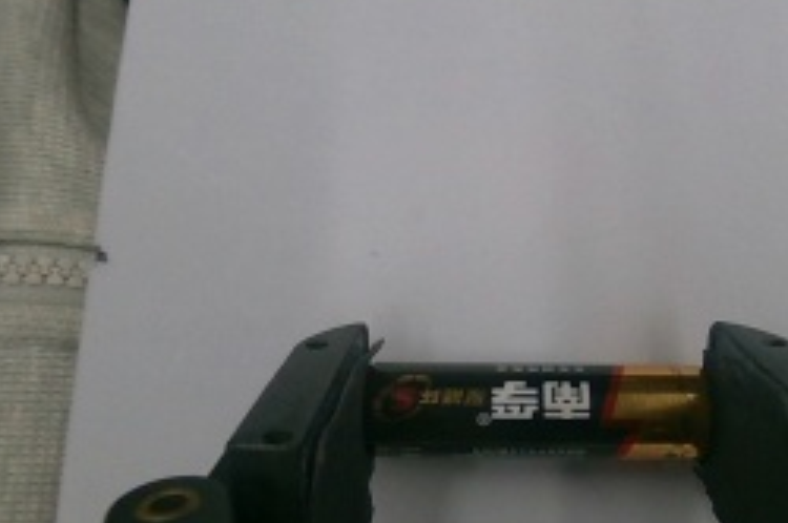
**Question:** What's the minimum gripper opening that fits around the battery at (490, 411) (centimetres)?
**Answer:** I'd put it at 1.1 cm.

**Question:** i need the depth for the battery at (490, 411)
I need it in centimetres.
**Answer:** Looks like 8.4 cm.

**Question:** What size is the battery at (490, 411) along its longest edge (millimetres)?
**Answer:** I'd say 42 mm.

